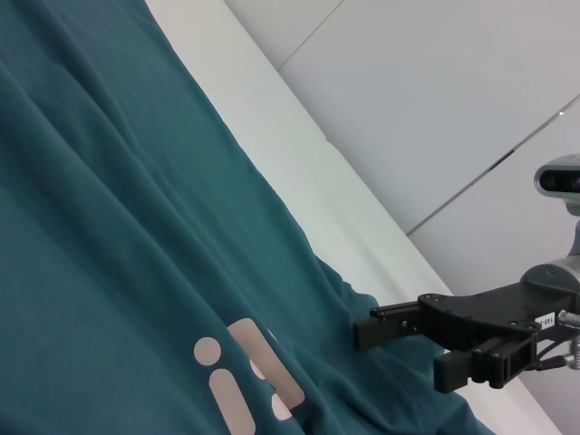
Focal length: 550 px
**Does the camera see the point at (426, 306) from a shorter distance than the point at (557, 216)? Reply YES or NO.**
YES.

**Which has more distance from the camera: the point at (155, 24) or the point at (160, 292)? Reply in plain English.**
The point at (155, 24), I'd say.

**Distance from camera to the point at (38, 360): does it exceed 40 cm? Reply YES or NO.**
NO.

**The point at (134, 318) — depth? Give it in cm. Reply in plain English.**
Approximately 25.0 cm.

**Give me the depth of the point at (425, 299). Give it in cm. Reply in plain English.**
Close to 38.4 cm.

